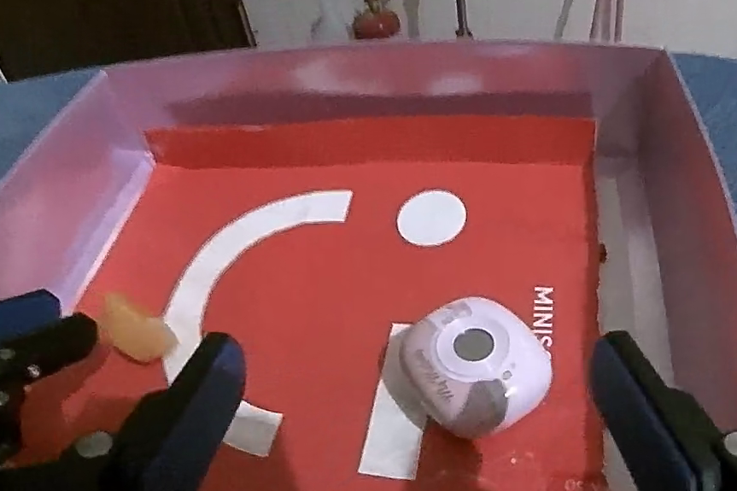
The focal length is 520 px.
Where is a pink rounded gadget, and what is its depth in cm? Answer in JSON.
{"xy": [475, 380], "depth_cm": 16.3}
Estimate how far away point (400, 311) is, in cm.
21.7
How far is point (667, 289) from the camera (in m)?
0.195
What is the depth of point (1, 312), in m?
0.160
